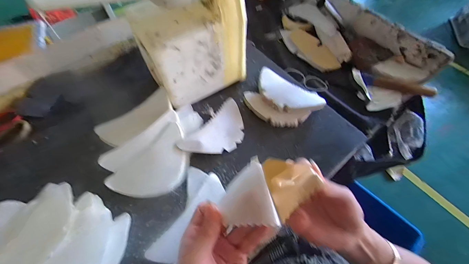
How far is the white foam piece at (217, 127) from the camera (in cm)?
41.2
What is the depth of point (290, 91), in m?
0.438
